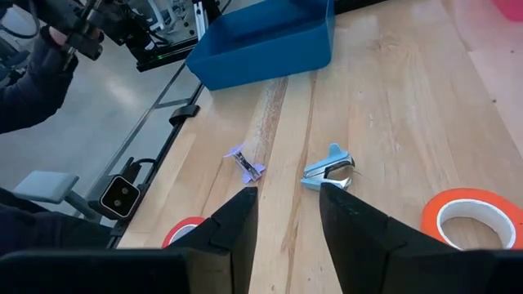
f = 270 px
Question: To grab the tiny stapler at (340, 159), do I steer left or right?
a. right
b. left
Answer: a

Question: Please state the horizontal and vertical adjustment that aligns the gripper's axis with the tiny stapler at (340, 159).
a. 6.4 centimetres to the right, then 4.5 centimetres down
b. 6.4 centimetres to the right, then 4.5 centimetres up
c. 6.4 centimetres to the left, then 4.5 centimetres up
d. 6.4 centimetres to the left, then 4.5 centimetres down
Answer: a

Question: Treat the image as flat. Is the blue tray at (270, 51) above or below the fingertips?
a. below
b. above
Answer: b

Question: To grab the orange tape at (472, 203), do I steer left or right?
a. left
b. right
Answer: b

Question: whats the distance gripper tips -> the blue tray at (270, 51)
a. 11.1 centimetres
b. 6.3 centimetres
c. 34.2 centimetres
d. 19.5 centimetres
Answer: c

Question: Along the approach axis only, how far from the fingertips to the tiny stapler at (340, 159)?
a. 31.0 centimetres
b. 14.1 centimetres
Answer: b

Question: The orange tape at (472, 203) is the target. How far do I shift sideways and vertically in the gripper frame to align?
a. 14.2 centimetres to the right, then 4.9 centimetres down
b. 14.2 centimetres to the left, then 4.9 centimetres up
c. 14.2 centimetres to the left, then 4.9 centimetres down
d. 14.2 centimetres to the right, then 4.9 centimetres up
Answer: a

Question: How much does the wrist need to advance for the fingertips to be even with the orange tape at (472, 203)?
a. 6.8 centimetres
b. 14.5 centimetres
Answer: a

